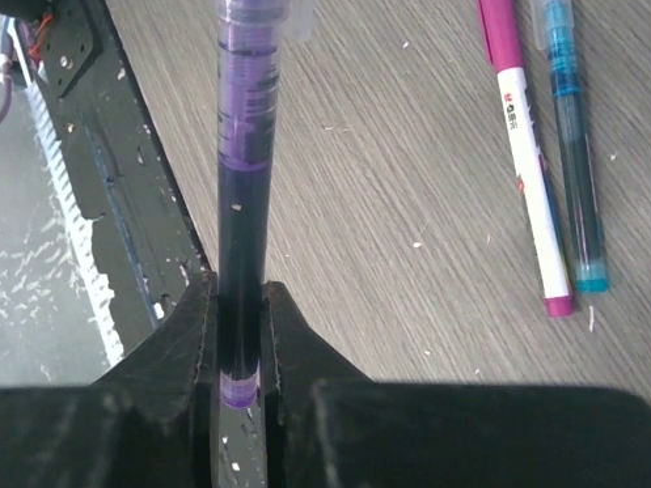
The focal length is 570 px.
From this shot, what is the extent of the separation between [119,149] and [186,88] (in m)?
0.083

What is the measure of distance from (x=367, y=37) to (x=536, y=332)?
0.158 metres

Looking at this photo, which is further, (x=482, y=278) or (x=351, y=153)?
(x=351, y=153)

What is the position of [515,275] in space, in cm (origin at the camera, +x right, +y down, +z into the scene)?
(7.7, 1.3, 24.6)

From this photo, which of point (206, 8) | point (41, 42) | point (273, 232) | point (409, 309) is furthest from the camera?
point (41, 42)

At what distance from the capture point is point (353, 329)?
29.2 centimetres

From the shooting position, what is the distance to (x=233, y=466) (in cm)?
33.9

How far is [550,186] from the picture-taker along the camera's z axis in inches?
9.26

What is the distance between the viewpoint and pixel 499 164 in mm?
248

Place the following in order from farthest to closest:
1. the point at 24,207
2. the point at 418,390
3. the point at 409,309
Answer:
the point at 24,207 > the point at 409,309 > the point at 418,390

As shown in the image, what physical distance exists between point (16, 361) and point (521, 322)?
17.85 inches

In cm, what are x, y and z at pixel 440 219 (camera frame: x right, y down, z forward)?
(5.1, -1.1, 26.4)

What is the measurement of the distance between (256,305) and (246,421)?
23.9cm

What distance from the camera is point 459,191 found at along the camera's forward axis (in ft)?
0.848

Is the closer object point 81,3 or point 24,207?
point 81,3

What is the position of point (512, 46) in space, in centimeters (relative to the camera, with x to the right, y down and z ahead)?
(7.4, -8.0, 23.5)

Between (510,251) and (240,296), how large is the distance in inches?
6.41

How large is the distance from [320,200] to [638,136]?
0.472ft

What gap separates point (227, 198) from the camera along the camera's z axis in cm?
10.0

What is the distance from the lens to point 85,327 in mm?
431

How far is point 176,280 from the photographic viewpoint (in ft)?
1.215

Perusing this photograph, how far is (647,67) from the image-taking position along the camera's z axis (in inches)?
8.54

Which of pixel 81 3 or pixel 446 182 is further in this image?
pixel 81 3
